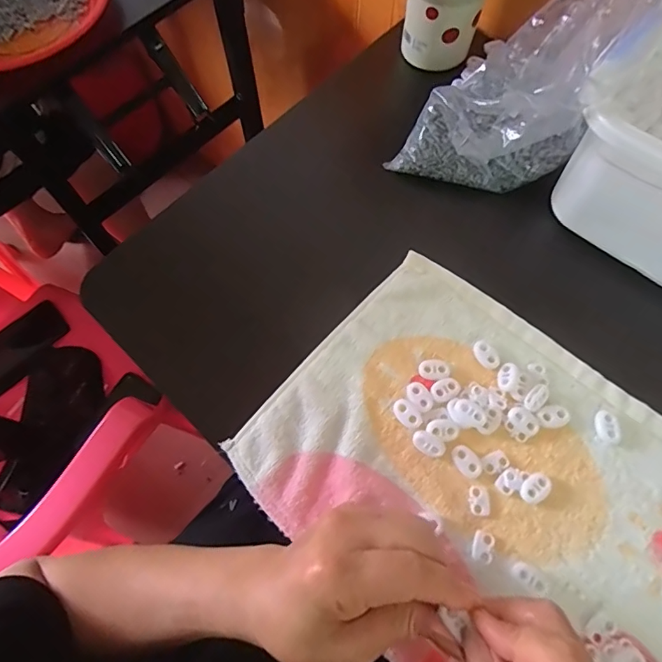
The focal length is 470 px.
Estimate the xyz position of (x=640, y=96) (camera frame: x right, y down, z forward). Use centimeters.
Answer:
(22.5, -17.2, 34.5)

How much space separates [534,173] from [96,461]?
23.07 inches

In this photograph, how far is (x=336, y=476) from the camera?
32.9 centimetres

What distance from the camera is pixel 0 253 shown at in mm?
1306

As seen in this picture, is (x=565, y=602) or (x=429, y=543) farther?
(x=565, y=602)

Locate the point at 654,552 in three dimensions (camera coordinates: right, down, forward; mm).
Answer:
(202, 138, 320)

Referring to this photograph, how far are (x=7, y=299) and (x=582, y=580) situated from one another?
37.75 inches

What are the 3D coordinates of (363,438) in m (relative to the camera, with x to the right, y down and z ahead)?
(0.022, 0.075, 0.339)

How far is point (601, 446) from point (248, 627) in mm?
256

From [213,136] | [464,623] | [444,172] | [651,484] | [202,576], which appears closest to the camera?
[464,623]

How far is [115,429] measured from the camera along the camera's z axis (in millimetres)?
587

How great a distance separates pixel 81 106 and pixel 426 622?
0.948m

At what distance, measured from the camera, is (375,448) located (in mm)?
337

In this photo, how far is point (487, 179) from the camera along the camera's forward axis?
0.415m

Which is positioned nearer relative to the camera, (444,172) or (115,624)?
(115,624)

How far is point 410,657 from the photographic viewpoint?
0.297 m

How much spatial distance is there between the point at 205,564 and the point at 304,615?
102 mm

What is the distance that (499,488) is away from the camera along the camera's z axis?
32.8 cm

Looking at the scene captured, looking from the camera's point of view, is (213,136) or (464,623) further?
(213,136)

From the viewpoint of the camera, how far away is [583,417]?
349 millimetres

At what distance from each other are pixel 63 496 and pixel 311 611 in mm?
472

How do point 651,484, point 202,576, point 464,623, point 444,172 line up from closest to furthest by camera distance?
1. point 464,623
2. point 202,576
3. point 651,484
4. point 444,172

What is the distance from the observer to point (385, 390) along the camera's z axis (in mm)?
352
